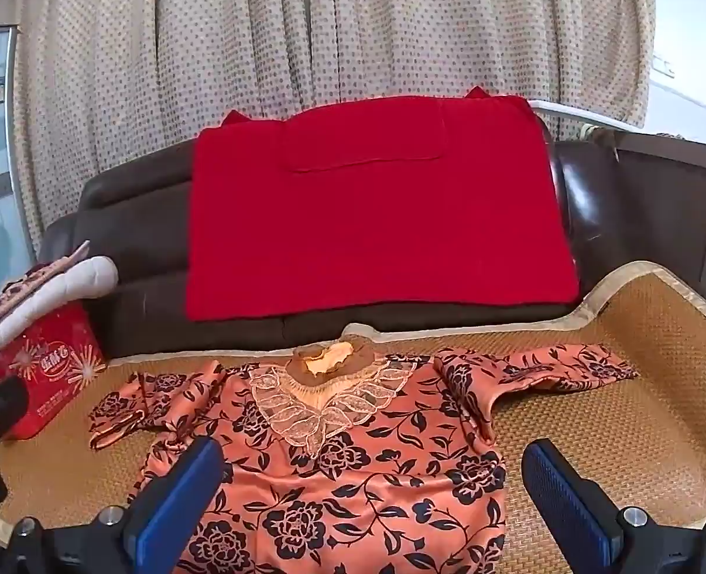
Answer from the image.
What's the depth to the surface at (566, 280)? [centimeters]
73.5 centimeters
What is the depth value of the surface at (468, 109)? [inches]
31.3 inches
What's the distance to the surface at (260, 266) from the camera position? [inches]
31.7 inches
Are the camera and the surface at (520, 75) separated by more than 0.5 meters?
Yes
